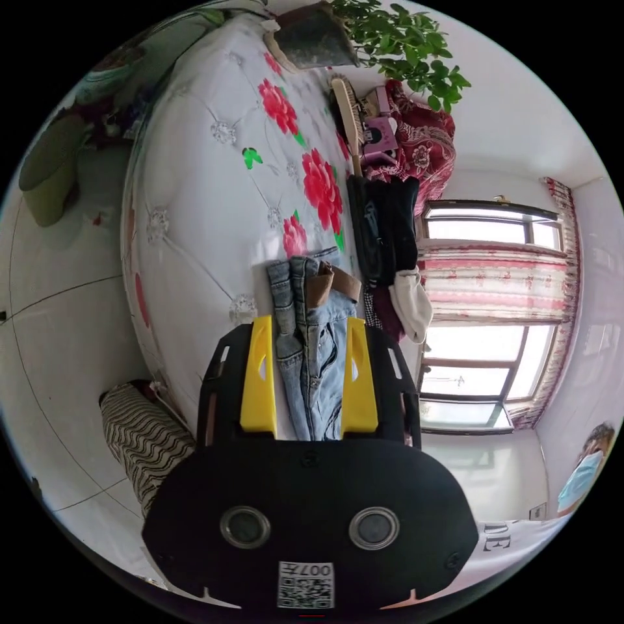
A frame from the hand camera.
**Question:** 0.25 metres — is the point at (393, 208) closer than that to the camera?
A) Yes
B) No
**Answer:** B

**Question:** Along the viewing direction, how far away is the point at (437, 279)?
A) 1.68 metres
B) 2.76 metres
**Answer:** A

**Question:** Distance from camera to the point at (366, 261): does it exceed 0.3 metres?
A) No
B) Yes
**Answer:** B

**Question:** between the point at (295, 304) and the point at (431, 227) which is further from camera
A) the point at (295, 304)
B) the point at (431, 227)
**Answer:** B

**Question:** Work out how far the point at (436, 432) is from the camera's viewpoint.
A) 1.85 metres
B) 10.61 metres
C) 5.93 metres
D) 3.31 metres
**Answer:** A

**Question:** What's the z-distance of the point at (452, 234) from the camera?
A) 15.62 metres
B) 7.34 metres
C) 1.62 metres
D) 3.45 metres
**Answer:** C

